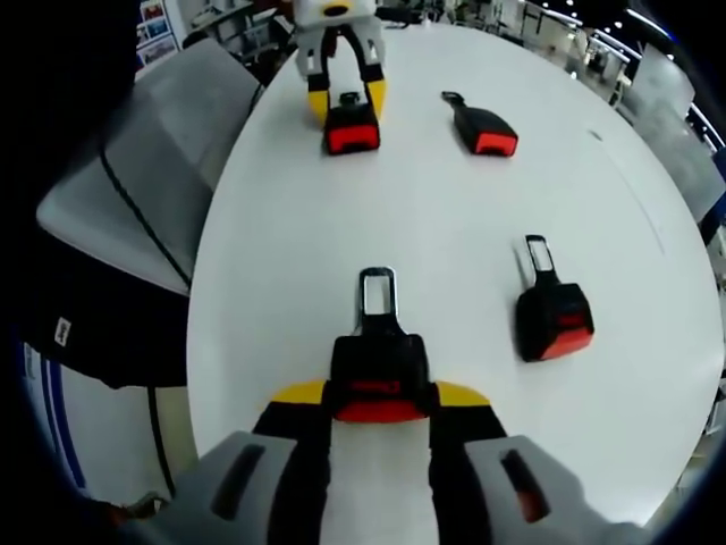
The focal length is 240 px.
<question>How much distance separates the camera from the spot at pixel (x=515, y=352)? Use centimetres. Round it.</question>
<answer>About 13 cm.</answer>
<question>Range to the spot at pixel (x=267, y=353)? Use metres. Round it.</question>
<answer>About 0.14 m.</answer>
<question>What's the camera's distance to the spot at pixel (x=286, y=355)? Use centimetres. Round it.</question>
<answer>About 14 cm.</answer>
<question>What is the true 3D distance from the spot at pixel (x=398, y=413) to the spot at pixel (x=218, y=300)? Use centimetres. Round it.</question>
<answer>About 15 cm.</answer>
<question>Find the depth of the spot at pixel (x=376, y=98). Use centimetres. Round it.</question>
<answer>About 20 cm.</answer>
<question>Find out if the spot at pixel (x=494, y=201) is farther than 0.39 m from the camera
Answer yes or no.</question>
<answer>No.</answer>
